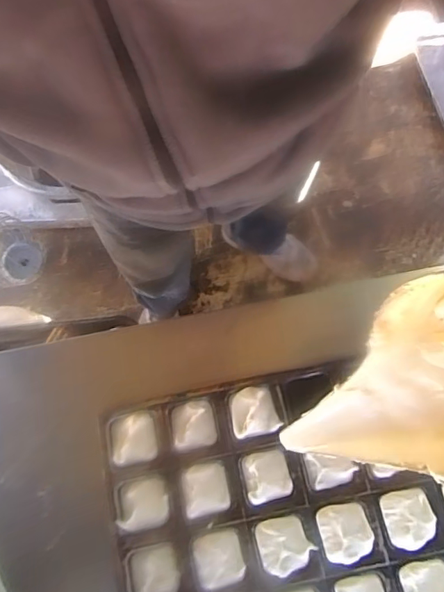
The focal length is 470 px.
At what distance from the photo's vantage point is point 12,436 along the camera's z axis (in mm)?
580

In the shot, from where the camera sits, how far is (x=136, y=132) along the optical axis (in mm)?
268

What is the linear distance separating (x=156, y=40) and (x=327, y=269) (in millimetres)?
1140

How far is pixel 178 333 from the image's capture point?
0.777m

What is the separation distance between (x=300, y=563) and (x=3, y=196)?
3.680 feet

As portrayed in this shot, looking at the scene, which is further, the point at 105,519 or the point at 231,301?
the point at 231,301

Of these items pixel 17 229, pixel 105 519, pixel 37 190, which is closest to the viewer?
pixel 105 519

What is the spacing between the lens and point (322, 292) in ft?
2.636

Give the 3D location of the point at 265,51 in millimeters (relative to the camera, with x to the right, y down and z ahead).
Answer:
(26, -146, 269)

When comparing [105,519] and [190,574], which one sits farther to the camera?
[105,519]

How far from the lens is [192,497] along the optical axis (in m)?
0.508

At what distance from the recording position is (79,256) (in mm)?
1295

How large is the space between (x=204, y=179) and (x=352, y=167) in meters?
1.163

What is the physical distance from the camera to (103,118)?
261mm

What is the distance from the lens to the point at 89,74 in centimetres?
24.0

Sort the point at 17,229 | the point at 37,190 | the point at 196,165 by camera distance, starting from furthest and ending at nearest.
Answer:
the point at 17,229, the point at 37,190, the point at 196,165

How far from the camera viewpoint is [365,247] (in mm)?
1344

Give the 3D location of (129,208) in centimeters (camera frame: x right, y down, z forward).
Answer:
(-9.2, -8.8, 46.2)

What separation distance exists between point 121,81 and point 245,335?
581 mm

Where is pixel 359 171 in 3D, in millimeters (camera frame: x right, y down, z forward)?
(400, -366, 1355)

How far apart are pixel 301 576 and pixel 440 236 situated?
1049 millimetres

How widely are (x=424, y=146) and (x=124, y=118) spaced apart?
4.189ft
